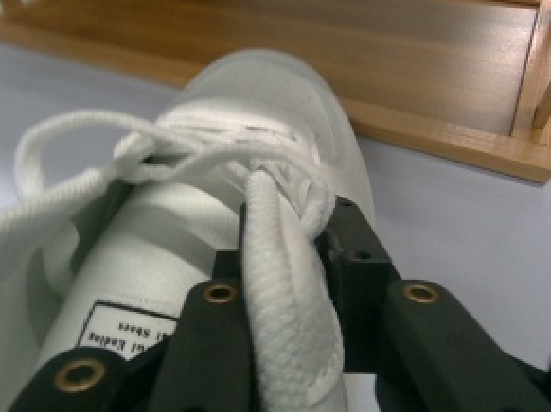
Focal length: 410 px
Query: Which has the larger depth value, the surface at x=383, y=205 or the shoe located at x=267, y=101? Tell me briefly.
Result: Looks like the surface at x=383, y=205.
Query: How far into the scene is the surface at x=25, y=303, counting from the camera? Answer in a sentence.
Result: The surface at x=25, y=303 sits about 8.7 cm away.
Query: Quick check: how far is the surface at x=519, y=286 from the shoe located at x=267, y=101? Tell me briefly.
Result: Roughly 13.2 cm.
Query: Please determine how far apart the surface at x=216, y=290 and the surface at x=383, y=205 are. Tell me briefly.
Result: Somewhere around 15.0 cm.
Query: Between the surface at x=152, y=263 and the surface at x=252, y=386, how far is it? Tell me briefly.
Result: Just about 4.8 cm.
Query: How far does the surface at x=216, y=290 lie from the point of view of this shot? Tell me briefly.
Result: Approximately 7.5 cm.
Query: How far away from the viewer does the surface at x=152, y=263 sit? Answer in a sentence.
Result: I'd say 9.6 cm.
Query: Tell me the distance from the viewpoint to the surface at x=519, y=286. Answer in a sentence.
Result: It's 17.7 cm away.
